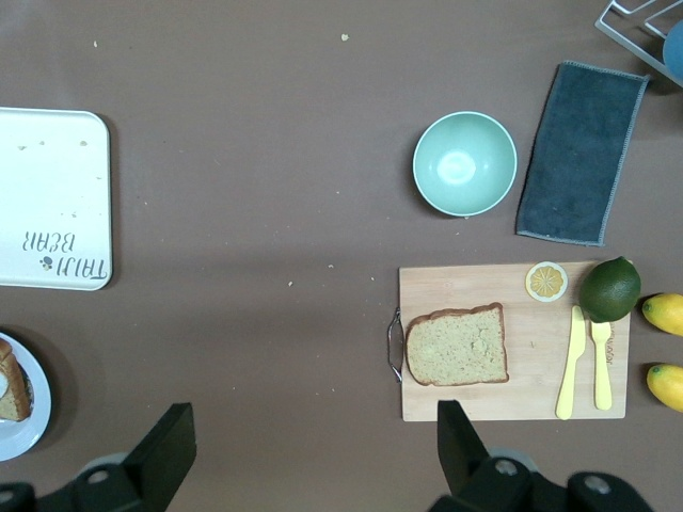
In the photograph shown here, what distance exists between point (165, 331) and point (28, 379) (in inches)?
8.87

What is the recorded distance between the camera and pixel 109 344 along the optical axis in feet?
2.121

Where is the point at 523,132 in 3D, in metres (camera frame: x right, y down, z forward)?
(0.249, -0.173, 0.570)

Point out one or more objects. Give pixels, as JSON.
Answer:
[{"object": "board", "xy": [462, 398]}]

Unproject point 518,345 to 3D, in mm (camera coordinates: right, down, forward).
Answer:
(254, 128, 599)

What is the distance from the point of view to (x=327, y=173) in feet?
1.943

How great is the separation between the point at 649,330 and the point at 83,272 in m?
0.848

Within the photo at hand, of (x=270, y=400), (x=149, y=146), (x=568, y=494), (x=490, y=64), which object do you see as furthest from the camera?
(x=270, y=400)

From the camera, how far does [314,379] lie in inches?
25.02

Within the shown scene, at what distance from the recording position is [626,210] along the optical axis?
57.5 cm

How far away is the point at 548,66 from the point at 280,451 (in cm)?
69.1

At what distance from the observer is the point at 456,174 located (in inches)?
22.45

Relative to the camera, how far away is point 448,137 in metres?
0.556

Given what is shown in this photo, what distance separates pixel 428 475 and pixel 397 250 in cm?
36.0

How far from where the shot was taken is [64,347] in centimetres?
65.2

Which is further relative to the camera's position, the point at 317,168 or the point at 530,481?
the point at 317,168

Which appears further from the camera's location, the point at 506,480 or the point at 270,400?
the point at 270,400

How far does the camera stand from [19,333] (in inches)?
25.69
